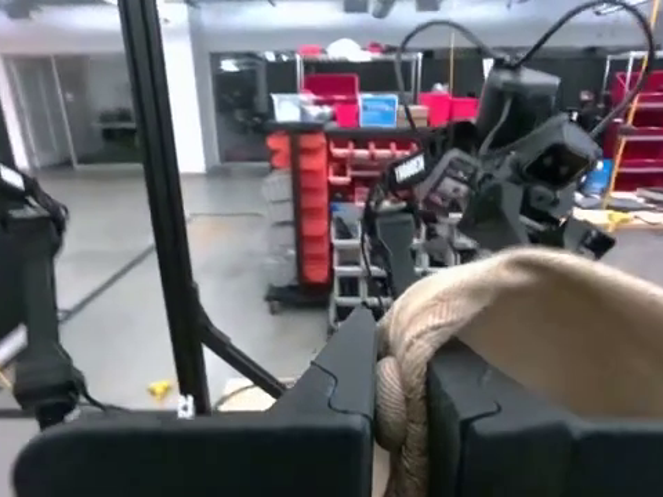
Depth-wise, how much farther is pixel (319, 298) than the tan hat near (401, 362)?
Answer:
2.84 metres
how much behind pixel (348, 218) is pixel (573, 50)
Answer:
2.29 metres
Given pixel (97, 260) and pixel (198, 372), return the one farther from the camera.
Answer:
Pixel (97, 260)
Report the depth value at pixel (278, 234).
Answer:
2.97 metres
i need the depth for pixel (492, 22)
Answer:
4.87 metres
